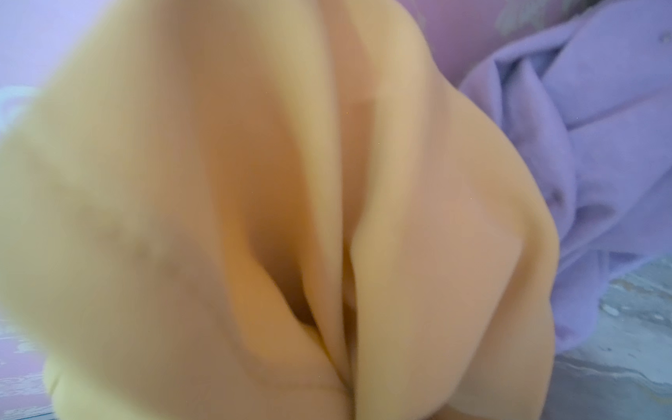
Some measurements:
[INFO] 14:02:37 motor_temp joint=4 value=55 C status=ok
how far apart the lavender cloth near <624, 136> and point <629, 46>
About 3.1 cm apart.
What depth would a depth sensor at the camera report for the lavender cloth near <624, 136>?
8.8 cm or so.
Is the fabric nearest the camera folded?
Yes, it has several deep folds in it.
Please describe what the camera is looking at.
A pale yellow-orange cloth with deep folds fills most of the view, very close to the camera and partly blurred. A lavender cloth lies crumpled on the right. Behind them are a pinkish-purple surface and a grey, streaked one.
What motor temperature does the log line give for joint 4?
The log gives a motor temperature of 55 C for joint 4.
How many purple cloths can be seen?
One.
